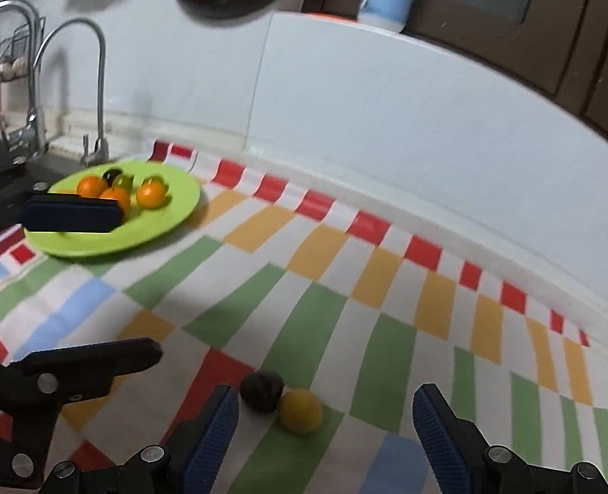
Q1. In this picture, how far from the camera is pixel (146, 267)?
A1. Pixel (146, 267) sits about 27.8 centimeters away.

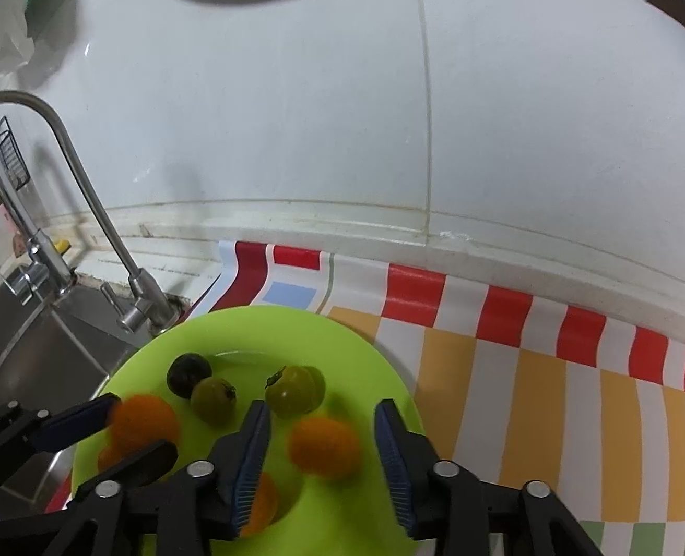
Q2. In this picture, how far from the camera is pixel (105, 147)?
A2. Pixel (105, 147) sits about 27.3 centimeters away.

